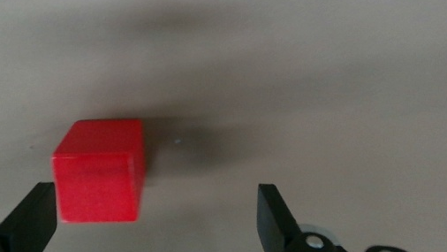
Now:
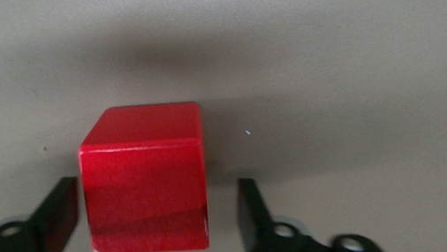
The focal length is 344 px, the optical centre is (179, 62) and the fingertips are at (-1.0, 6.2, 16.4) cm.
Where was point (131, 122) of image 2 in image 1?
[91, 134]
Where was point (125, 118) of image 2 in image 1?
[87, 130]
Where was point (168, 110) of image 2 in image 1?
[118, 126]
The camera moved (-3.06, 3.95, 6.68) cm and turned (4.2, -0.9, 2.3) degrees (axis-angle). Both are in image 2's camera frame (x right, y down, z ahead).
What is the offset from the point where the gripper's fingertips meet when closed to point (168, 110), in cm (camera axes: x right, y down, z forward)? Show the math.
Match in image 1: (118, 126)
Lens distortion: small
Corrected for the turn = (118, 126) rotated by (-4.2, 0.9, -2.3) degrees = (126, 155)
Shift in y = 155 - 110 = 45 px
Pixels from centre = 155 - 62 = 93 px
Depth = (focal length · move down - pixels from centre · move ahead) / shift = (344 · 3.95 - 93 · 6.68) / 45 = (1358.8 - 621.24) / 45 = 737.56 / 45 = 16.4 cm
Right of the camera = (x - centre x) · depth / focal length = (168 - 179) · 16.4 / 344 = -0.5 cm
Down from the camera = (y - centre y) · depth / focal length = (110 - 62) · 16.4 / 344 = 2.3 cm
Offset = (right, down, depth) - fingertips = (-0.5, 2.3, 16.4) - (-1.0, 6.2, 16.4) = (0.5, -3.9, 0.0) cm
Is that point where the fingertips would close? no
